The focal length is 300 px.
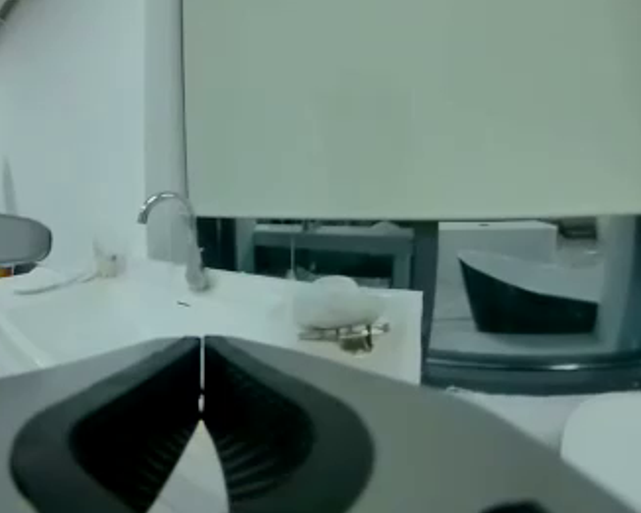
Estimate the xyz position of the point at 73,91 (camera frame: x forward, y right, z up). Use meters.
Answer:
(0.802, -0.987, 0.666)

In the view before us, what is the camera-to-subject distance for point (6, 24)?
0.911m

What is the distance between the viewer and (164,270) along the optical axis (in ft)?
2.601

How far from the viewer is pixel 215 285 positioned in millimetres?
731

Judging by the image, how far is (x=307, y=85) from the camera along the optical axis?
0.756 meters

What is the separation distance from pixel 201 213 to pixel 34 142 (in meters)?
1.102

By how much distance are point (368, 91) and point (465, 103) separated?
23.9cm

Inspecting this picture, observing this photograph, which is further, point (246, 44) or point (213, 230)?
point (213, 230)

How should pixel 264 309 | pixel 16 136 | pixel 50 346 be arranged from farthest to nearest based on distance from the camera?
pixel 16 136
pixel 264 309
pixel 50 346

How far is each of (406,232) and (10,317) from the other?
138.6cm

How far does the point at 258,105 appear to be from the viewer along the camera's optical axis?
806 millimetres

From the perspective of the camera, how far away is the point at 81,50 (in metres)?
0.748

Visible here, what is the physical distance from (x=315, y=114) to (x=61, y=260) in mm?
1254

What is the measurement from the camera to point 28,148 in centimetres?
98.6

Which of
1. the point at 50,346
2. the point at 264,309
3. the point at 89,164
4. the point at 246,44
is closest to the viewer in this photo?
the point at 50,346

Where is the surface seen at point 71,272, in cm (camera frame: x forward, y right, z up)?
(69.0, -72.1, -8.7)

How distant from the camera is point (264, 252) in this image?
154.5 cm

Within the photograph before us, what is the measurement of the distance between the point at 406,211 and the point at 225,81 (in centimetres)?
67.2

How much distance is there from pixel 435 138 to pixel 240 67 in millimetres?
606

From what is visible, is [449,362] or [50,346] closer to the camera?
[50,346]

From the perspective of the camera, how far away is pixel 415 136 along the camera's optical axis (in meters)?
0.726

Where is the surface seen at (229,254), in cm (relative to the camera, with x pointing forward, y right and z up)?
(126.1, -38.8, 0.0)

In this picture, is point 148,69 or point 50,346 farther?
point 148,69
